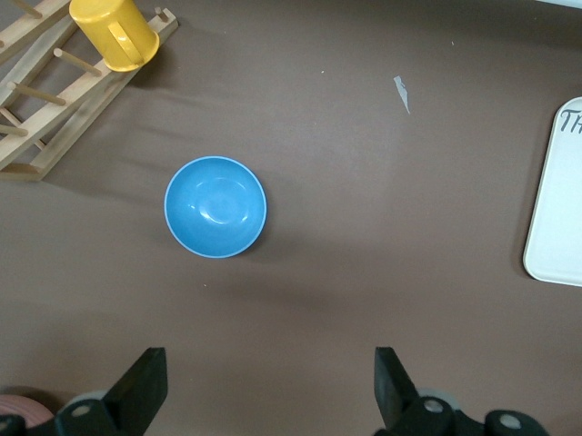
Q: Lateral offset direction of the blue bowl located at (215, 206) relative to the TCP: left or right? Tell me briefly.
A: I'm going with left.
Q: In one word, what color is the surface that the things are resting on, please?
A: Brown
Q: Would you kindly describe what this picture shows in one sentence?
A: A blue bowl sits on a plain brownish surface, with a yellow mug on a wooden rack at the upper left, a white object at the right edge and two black gripper fingers at the bottom.
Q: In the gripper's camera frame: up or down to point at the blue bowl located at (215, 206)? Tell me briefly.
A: Go up to aim at the blue bowl located at (215, 206).
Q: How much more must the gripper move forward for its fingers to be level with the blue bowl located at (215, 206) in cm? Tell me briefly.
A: Looks like 34.4 centimetres.
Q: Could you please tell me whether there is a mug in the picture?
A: Yes, there is a mug in the picture.
